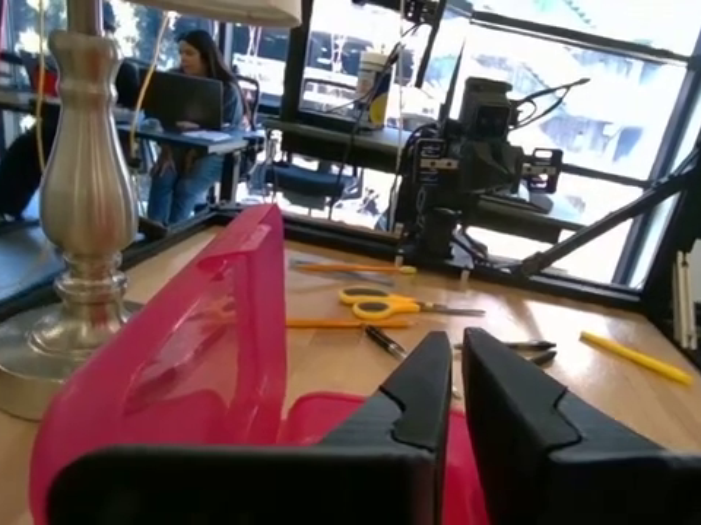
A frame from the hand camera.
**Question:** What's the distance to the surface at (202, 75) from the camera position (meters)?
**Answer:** 2.248

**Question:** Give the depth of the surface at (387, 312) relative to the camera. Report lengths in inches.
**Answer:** 21.6

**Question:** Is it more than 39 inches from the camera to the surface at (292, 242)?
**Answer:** No.

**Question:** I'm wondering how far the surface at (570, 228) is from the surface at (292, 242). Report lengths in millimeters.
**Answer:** 595

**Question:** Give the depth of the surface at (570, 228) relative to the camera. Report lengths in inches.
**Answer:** 38.0

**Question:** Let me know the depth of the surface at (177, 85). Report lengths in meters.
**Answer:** 2.126

